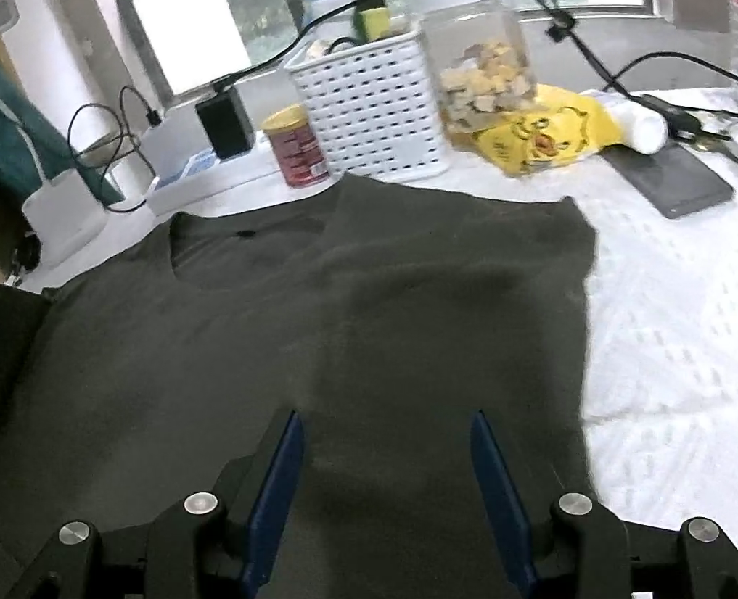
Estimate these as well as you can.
Of the spot at pixel (451,540) and the spot at pixel (391,484), the one in front from the camera's view is the spot at pixel (451,540).
From the spot at pixel (380,82) to the spot at pixel (391,484) it is 25.0 centimeters.
The distance of the spot at pixel (307,285) from the spot at pixel (26,496) is about 24.9 centimeters.
From the viewpoint of this photo, the spot at pixel (380,82) is 28.2 centimeters away.
The spot at pixel (337,362) lies at roughly 22.4 centimeters from the camera.
